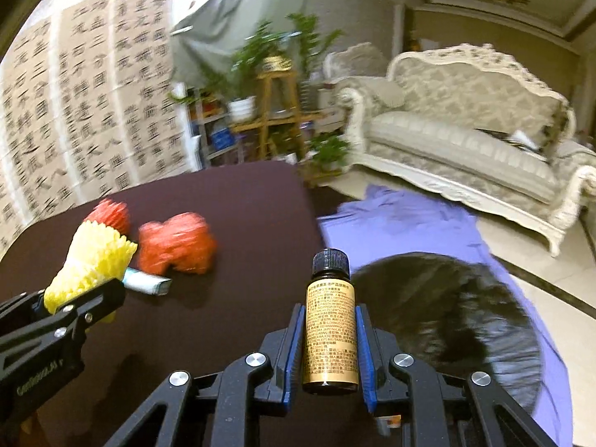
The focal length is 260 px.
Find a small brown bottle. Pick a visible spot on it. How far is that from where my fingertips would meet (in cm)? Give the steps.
Where the fingertips would meet: at (333, 320), depth ~ 12.9 cm
Small brown bottle: at (331, 334), depth ~ 9.9 cm
Forward = object depth - fingertip depth = 9.9 - 12.9 = -3.0 cm
Right of the fingertips ~ -0.1 cm
Down from the fingertips ~ -0.3 cm
Total distance = sqrt(forward**2 + right**2 + down**2) = sqrt((-3.0)**2 + (-0.1)**2 + (-0.3)**2) = 3.0 cm
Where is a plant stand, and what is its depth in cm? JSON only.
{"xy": [273, 115], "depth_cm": 125.7}
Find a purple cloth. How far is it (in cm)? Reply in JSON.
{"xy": [397, 227], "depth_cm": 129.1}
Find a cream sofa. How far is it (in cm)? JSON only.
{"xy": [475, 148], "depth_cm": 117.1}
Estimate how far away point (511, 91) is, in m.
1.26
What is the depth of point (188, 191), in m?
0.32
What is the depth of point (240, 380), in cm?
6.6
